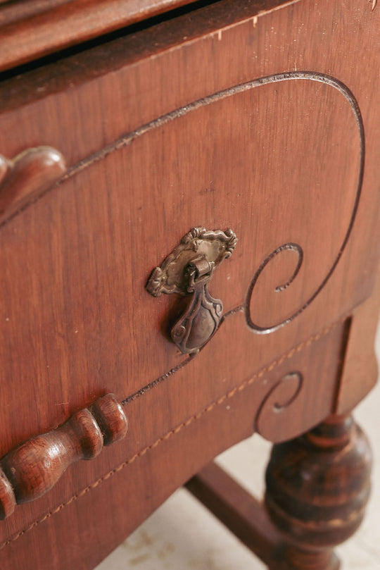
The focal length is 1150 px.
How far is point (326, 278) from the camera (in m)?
0.66
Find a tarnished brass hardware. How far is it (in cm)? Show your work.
Pixel: (194, 282)
Opposite edges: (186, 353), (201, 227)
Span in the image = √((201 - 186)² + (353 - 227)²) = 127 px
Real span ≈ 6.2 cm
Distance from the camera = focal length · real span / span in the image = 1150 · 6.2 / 127 = 56.1 cm
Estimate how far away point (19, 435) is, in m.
0.54
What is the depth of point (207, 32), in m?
0.51
